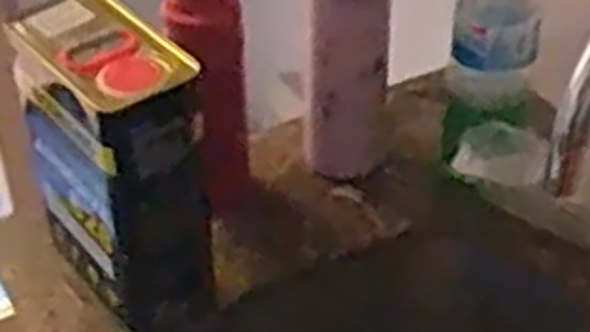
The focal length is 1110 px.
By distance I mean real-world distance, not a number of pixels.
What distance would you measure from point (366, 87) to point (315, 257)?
175 mm

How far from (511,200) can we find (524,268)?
0.155 metres

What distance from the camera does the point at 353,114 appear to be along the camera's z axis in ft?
3.487

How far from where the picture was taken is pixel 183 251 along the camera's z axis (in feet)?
3.004

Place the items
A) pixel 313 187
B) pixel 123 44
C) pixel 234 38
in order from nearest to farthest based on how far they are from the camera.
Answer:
1. pixel 123 44
2. pixel 234 38
3. pixel 313 187

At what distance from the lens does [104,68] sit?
83.7 centimetres

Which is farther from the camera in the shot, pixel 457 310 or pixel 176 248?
pixel 457 310

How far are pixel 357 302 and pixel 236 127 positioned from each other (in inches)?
9.45

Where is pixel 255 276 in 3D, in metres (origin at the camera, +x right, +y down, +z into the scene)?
(-0.038, 0.107, 1.074)

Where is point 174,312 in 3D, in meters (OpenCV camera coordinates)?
(-0.103, 0.124, 0.936)

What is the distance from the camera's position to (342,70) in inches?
40.95

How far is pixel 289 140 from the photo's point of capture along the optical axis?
1.138 m

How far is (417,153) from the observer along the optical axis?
1.114 m

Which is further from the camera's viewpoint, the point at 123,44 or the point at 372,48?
the point at 372,48

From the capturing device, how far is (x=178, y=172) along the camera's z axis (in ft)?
2.816

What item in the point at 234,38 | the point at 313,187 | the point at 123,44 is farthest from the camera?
the point at 313,187

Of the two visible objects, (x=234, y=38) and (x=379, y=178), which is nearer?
(x=234, y=38)

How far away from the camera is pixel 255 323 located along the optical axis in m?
1.096

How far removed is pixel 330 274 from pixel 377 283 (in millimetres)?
53

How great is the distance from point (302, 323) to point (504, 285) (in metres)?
0.211

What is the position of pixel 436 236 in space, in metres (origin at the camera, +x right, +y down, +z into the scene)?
(0.142, 0.072, 1.127)

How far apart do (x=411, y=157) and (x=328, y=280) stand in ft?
0.483

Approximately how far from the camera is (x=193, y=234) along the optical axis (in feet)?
2.991
